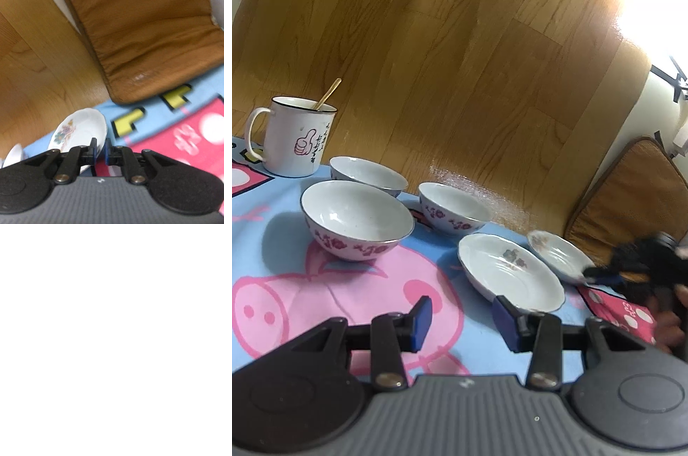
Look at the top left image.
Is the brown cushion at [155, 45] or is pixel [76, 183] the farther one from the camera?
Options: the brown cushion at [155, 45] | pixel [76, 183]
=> the brown cushion at [155, 45]
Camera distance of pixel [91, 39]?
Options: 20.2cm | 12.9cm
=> 20.2cm
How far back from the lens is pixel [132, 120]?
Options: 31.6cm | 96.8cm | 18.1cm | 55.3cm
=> 18.1cm
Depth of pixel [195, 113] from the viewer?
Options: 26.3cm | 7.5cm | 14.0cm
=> 14.0cm
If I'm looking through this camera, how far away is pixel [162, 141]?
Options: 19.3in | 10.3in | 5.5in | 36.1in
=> 5.5in
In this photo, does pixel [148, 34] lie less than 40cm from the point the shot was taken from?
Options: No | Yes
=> Yes
